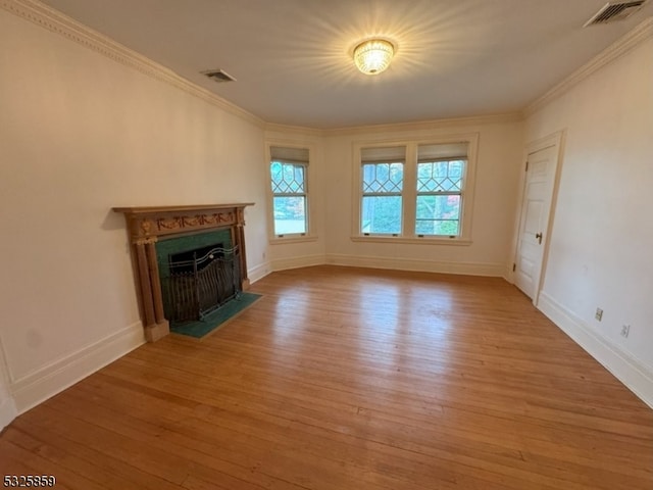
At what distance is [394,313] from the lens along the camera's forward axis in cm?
326

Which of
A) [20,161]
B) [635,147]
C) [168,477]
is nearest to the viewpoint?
[168,477]

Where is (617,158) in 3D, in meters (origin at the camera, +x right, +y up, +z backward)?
(2.45, 0.72, -2.27)

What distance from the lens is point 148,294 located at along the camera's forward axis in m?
2.62

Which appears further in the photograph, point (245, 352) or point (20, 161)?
point (245, 352)

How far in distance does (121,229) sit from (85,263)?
407mm

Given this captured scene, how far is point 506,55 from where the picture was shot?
243 centimetres

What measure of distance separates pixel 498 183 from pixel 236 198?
4200 millimetres

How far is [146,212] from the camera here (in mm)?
2457

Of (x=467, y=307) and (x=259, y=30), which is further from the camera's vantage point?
(x=467, y=307)

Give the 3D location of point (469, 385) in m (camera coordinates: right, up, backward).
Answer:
(1.08, -1.05, -2.03)

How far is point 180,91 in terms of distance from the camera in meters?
2.97

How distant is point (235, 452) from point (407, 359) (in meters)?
1.49

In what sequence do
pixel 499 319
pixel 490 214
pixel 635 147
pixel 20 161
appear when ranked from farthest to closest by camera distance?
1. pixel 490 214
2. pixel 499 319
3. pixel 635 147
4. pixel 20 161

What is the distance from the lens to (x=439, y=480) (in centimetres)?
136

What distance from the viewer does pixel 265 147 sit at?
475cm

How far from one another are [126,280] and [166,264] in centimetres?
39

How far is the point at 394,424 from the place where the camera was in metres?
1.69

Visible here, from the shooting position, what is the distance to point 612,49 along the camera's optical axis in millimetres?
2279

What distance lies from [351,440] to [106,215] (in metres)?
2.54

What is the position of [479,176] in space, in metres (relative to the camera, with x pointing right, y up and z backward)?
(2.55, 1.15, -4.52)

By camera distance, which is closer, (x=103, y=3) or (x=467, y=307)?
(x=103, y=3)

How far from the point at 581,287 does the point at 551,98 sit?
2.32 metres
